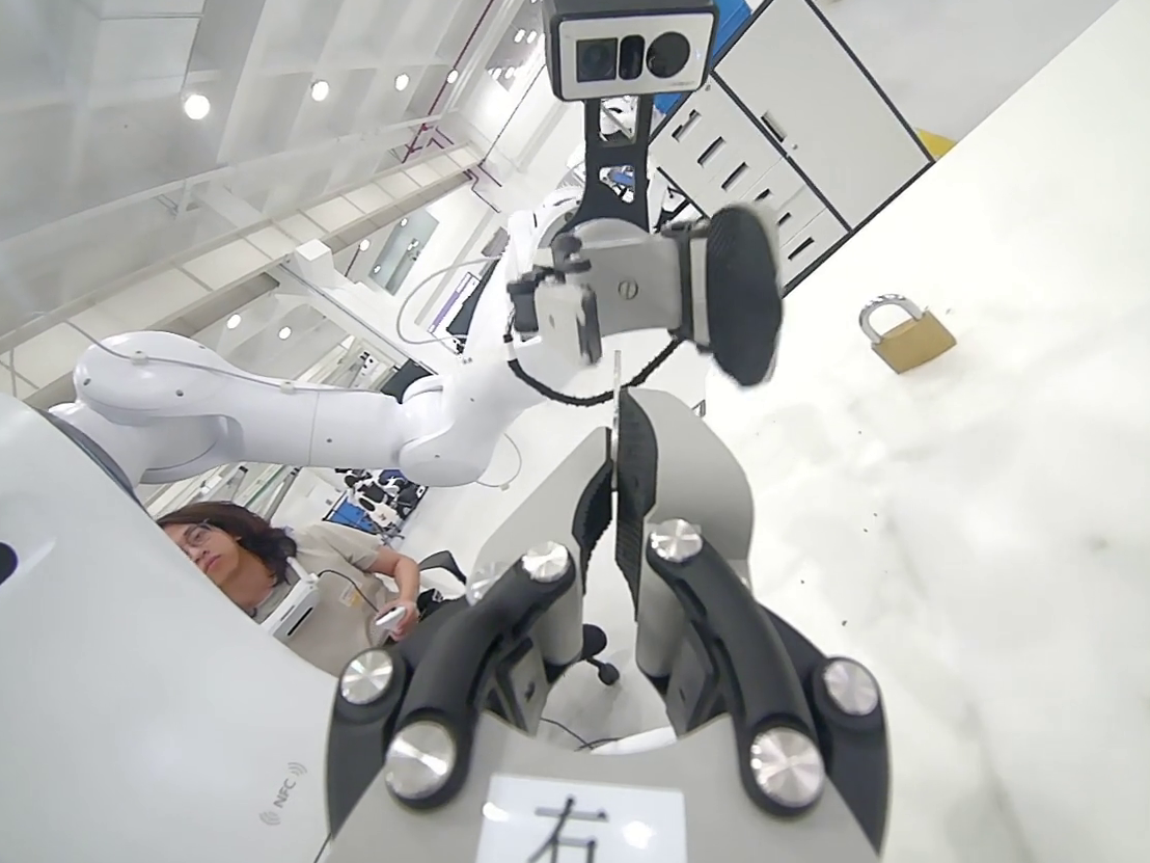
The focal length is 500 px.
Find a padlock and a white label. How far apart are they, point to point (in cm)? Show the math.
Padlock: at (919, 340), depth ≈ 33.1 cm
White label: at (554, 842), depth ≈ 4.9 cm
Difference in the image plane ≈ 24.9 cm
Depth difference = 33.1 - 4.9 = 28.2 cm
Total distance = sqrt(difference in the image plane^2 + depth difference^2) = sqrt(24.9^2 + 28.2^2) = 37.6 cm
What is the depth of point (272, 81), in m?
3.54
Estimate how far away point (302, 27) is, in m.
3.44
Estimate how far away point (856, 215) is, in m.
1.84
